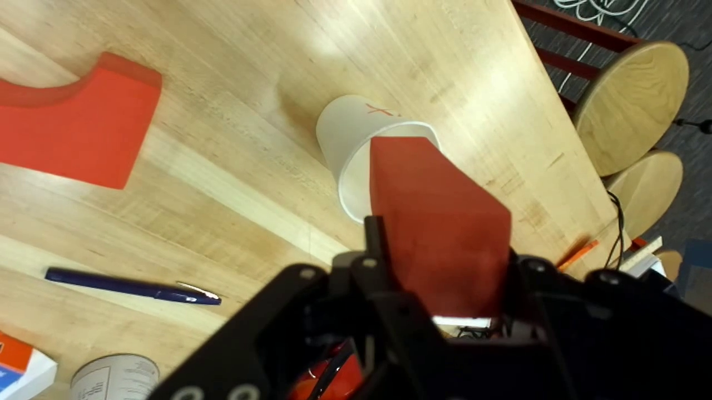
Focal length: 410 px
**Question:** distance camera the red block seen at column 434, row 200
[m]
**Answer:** 0.143

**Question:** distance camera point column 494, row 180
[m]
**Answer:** 0.449

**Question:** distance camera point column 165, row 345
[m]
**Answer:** 0.406

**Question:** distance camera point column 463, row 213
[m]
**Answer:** 0.134

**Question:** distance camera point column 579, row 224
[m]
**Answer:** 0.564

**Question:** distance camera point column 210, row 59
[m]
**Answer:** 0.280

